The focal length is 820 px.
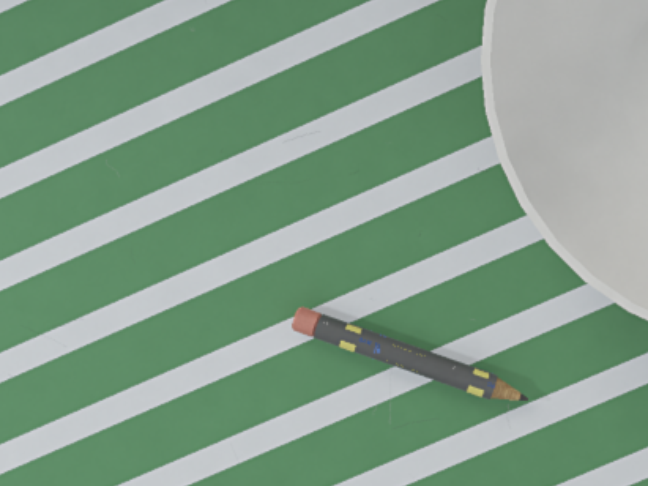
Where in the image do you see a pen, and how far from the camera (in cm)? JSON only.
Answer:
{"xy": [402, 355], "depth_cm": 32.5}

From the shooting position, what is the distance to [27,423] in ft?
1.204

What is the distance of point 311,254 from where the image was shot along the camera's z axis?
1.121ft

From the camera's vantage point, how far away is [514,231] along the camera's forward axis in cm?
32.5

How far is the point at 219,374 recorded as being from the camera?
350 millimetres

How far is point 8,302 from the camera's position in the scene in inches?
14.46

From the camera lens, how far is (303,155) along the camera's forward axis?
0.341 meters
